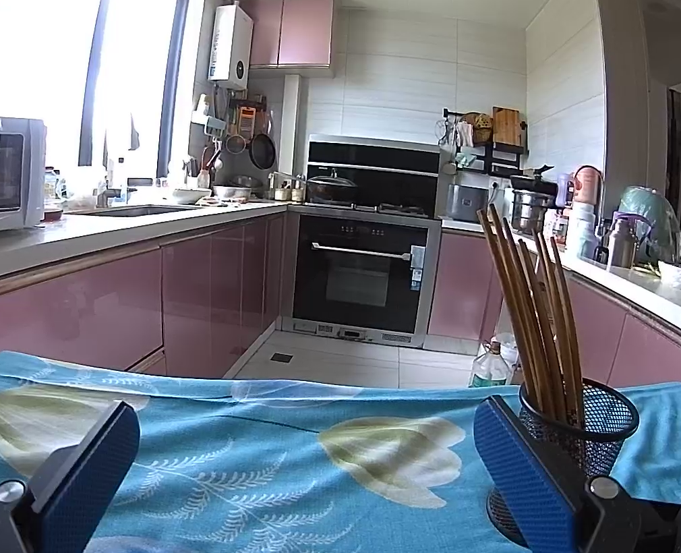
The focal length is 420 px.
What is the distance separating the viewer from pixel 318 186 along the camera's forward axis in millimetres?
2582

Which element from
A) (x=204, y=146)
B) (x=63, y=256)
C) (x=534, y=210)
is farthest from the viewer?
(x=204, y=146)

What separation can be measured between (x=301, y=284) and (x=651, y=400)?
220.5 cm

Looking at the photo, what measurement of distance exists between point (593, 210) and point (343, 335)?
1609 mm

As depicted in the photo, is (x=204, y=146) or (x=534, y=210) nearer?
(x=534, y=210)

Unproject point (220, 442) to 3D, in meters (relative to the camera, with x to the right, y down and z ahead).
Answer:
(-0.095, 0.135, 0.308)

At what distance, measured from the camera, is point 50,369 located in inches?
14.10

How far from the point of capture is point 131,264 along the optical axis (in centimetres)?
93.7

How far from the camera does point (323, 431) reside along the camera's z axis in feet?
1.13

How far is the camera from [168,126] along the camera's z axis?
2195mm

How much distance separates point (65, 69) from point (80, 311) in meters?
1.21

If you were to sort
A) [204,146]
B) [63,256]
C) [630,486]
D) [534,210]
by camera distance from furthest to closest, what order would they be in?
[204,146]
[534,210]
[63,256]
[630,486]

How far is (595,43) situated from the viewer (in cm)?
146.9

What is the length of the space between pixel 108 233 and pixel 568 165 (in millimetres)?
2140

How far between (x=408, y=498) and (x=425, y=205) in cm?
256.8

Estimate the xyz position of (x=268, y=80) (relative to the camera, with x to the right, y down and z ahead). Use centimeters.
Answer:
(-50.6, -143.4, 276.5)

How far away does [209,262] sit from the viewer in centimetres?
143.7

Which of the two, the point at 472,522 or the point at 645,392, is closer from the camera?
the point at 472,522

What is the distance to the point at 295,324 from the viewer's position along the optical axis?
2.58 m

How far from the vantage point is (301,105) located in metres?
2.80

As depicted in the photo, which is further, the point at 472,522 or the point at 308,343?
the point at 308,343

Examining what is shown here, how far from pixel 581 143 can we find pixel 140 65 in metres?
2.32

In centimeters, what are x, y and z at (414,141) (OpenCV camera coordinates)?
(52.8, -94.6, 278.7)
